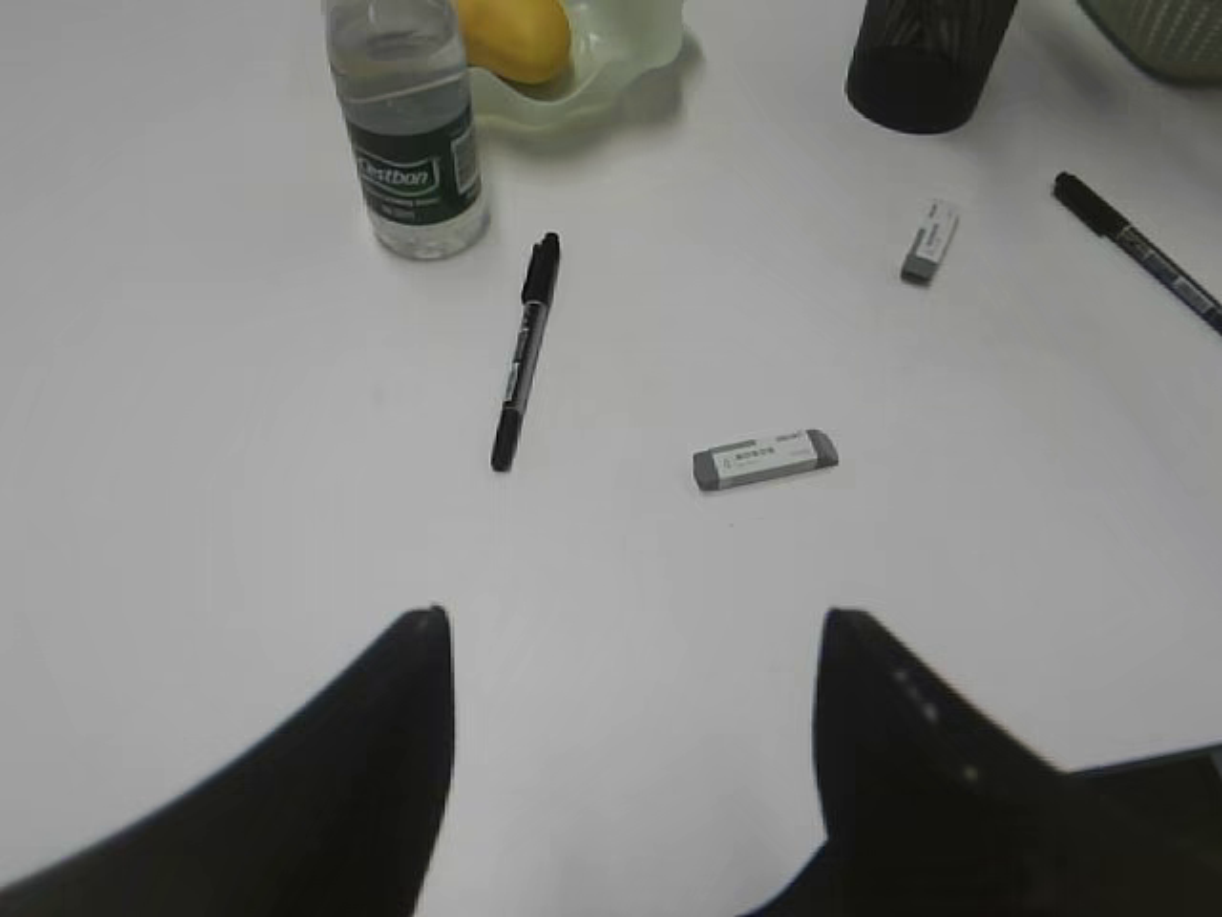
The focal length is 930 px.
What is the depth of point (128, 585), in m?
0.365
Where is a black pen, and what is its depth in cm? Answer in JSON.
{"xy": [545, 262], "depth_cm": 46.7}
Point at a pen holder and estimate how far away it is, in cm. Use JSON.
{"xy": [923, 56], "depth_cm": 51.6}
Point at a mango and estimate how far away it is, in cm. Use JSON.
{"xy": [516, 39], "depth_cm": 51.4}
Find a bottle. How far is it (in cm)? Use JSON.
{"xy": [396, 52], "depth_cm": 38.8}
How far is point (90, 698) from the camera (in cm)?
33.8
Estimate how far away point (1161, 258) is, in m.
0.495
